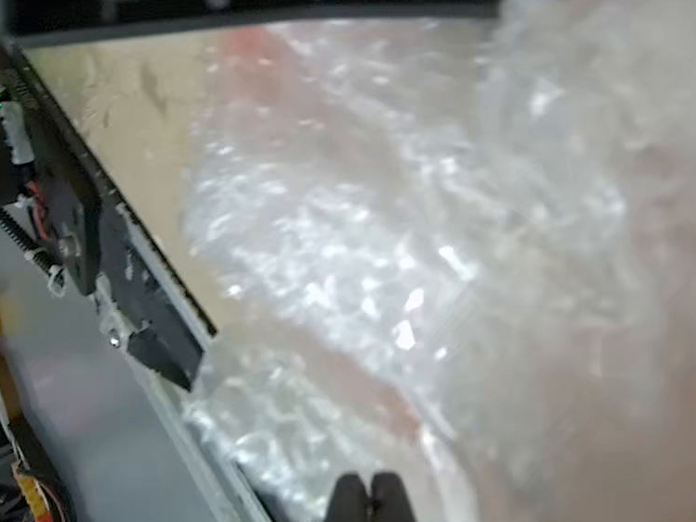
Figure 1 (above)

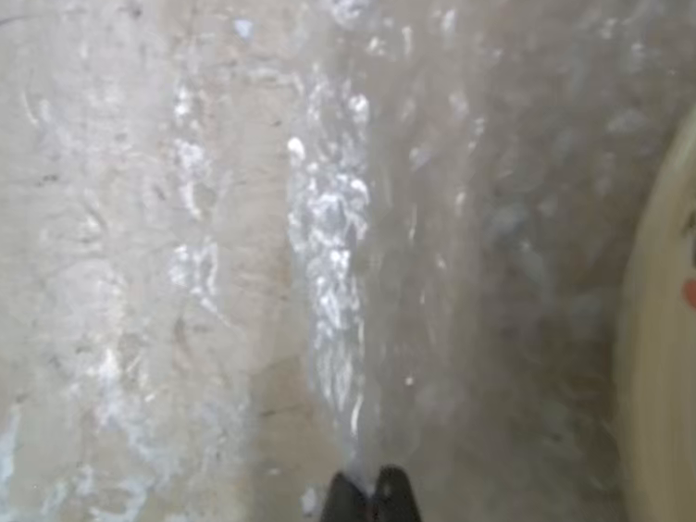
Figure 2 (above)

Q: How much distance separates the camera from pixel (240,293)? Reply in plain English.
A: The distance between the lens and pixel (240,293) is 11.3 cm.
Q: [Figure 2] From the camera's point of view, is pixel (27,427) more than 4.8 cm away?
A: Yes.
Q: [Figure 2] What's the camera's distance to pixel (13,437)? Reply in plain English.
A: From the look of it, pixel (13,437) is 11.8 cm from the camera.
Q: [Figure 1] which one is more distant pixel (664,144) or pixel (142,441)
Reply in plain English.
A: Measured from the camera, the farther of pixel (664,144) and pixel (142,441) is pixel (142,441).
